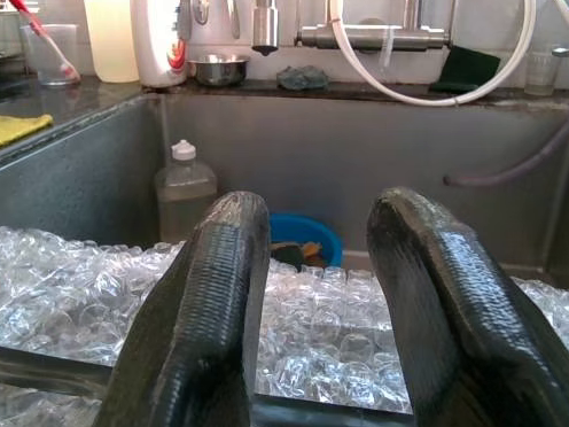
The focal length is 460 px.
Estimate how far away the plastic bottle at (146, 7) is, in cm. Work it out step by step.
Actual size ~ 6.1 cm
Edges: (129, 9), (177, 4)
Apparent size = sqrt((177 - 129)**2 + (9 - 4)**2) = 48 px
Distance = focal length * actual size / apparent size = 460 * 6.1 / 48 = 58.5 cm
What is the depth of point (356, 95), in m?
0.578
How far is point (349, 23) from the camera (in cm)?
60.3
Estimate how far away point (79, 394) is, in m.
0.125
